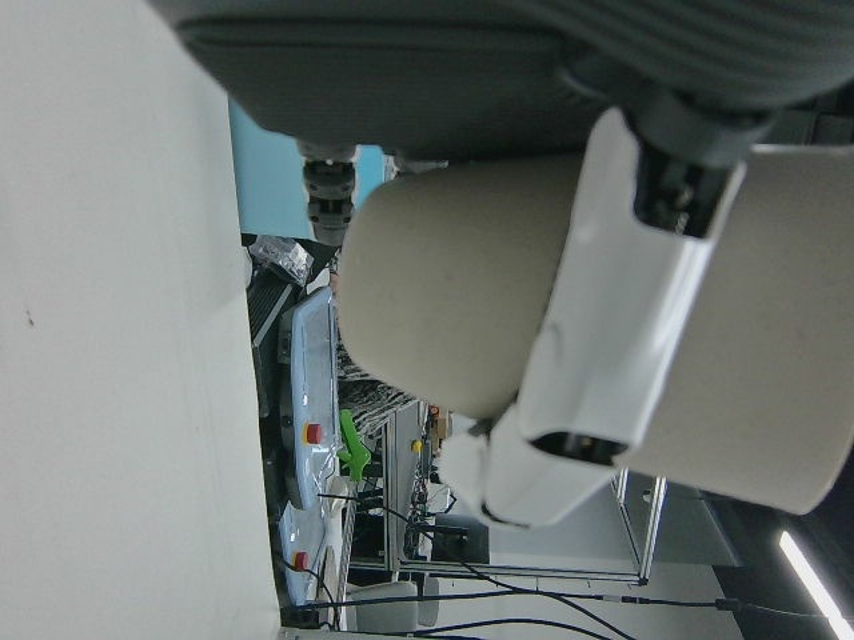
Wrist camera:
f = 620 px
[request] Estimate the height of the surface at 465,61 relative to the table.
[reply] Around 25.1 cm
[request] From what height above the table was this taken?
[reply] Around 25.4 cm
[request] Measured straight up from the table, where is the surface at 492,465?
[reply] Around 25.7 cm
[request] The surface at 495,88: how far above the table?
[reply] Around 25.5 cm
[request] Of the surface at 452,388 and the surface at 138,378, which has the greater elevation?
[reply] The surface at 452,388
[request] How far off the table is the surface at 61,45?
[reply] Around 0.0 cm
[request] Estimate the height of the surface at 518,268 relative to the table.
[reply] Around 26.0 cm
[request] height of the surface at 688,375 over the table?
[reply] Around 28.5 cm
